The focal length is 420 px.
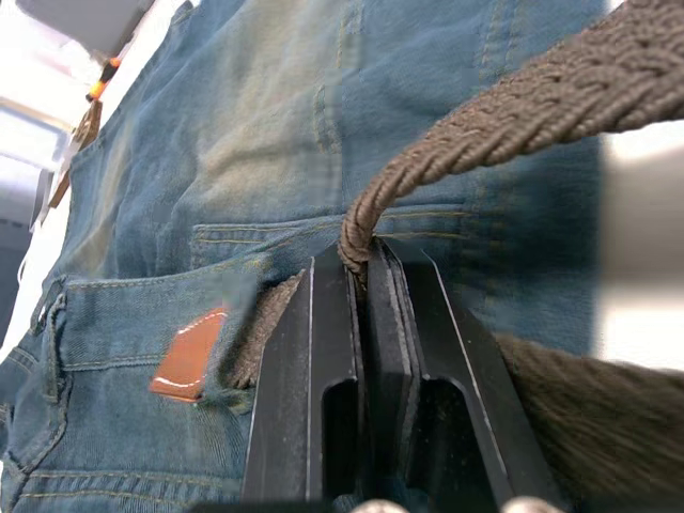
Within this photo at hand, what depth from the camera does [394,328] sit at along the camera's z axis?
2.49 inches

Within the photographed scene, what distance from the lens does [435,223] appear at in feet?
0.330

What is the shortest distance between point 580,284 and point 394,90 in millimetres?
80

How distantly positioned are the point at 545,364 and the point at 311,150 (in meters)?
0.108

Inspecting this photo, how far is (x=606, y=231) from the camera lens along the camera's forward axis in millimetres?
78

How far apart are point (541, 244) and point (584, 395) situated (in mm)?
33

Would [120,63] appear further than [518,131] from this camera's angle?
Yes

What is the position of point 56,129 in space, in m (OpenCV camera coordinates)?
(-0.478, -0.204, 0.697)

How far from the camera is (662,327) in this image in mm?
66

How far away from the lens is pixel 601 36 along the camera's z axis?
62 mm

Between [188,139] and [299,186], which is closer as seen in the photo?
[299,186]

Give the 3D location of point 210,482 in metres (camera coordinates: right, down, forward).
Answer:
(-0.035, 0.062, 0.111)

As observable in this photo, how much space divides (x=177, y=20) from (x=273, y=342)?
0.396 meters

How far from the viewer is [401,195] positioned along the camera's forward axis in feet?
0.236

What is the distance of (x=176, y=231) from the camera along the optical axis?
190 millimetres

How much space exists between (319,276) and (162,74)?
315mm

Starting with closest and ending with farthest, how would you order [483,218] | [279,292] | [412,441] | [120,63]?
[412,441] < [483,218] < [279,292] < [120,63]

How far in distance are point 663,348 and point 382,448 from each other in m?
0.047

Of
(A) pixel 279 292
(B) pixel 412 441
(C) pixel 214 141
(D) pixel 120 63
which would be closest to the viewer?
(B) pixel 412 441

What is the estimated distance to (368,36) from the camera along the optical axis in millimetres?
148

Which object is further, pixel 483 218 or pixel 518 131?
pixel 483 218

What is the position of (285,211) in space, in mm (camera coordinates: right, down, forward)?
(-19, -14, 145)

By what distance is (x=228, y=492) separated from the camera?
10.6 centimetres
